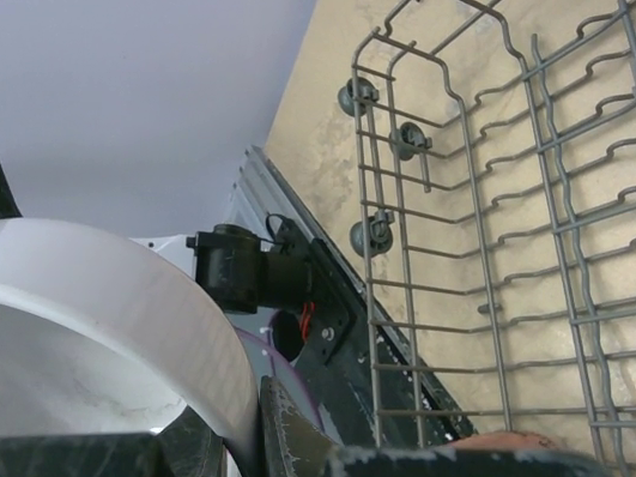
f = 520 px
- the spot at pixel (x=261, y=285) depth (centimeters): 55.5
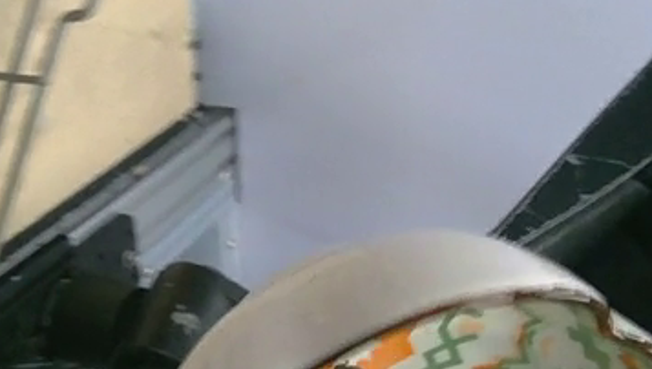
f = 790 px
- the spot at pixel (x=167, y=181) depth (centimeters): 65.3
